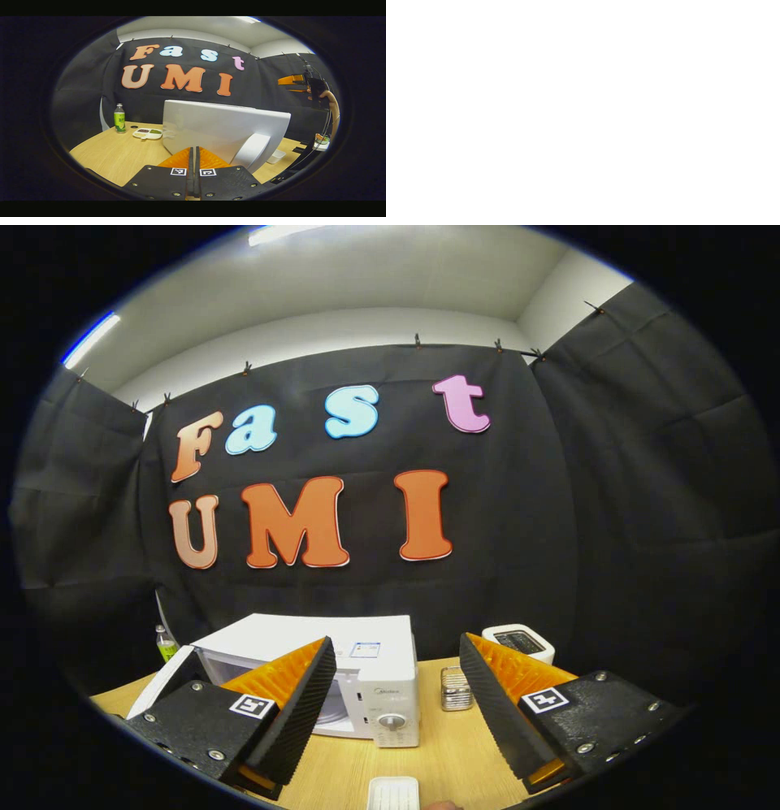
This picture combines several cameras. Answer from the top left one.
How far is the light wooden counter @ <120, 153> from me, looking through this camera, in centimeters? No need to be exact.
approx. 26 cm
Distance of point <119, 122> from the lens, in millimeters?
approx. 433 mm
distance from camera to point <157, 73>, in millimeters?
approx. 824 mm
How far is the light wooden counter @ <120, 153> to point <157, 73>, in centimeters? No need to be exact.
approx. 81 cm
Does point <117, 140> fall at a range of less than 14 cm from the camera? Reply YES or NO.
NO
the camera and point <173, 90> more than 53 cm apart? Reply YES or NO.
YES
